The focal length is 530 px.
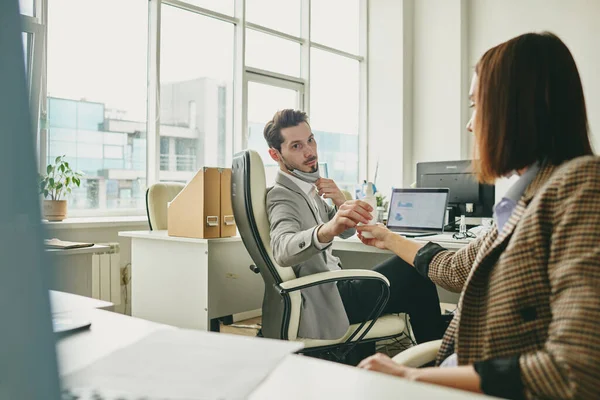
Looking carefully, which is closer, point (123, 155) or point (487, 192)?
point (487, 192)

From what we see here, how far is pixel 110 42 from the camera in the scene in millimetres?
4234

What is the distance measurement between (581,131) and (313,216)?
1.33 meters

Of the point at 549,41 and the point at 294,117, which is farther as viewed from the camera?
the point at 294,117

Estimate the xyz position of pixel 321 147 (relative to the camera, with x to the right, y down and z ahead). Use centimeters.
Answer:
(25, -62, 627)

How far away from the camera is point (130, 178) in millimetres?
4344

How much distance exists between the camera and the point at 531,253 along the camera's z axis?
2.73ft

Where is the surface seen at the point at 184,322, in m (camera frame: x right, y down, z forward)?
(-0.58, 0.61, 2.68)

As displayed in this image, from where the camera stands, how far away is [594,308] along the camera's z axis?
2.26ft

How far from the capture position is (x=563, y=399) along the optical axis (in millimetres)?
670

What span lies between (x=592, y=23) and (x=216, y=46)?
387 cm

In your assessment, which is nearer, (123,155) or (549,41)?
(549,41)

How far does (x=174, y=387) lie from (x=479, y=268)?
584 millimetres

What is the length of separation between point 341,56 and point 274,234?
511cm

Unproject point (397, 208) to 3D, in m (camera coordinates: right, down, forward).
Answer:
(0.57, 0.05, 3.10)

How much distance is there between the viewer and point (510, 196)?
992 mm

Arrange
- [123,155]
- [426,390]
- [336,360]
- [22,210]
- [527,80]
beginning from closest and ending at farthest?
1. [22,210]
2. [426,390]
3. [527,80]
4. [336,360]
5. [123,155]

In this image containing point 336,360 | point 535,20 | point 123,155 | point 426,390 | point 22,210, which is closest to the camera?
point 22,210

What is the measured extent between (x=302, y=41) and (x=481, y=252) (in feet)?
18.0

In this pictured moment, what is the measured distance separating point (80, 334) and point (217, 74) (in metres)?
4.54

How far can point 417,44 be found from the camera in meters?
6.59

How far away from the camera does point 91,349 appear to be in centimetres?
75

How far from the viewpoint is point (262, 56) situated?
562 cm
